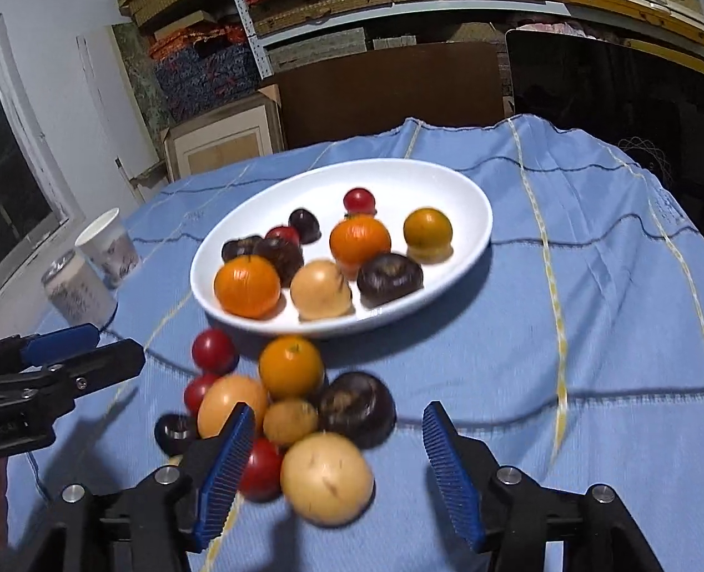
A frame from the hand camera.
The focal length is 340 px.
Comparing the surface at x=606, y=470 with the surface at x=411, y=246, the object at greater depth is the surface at x=411, y=246.
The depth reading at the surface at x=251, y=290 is 0.222 metres.
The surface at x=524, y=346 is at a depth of 0.184 metres.
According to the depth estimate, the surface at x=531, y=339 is 0.187 metres from the camera.
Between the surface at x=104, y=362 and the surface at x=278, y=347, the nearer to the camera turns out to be the surface at x=104, y=362.
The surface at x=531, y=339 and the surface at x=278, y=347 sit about 0.150 metres from each other.
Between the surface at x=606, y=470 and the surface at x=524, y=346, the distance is 0.089 metres.
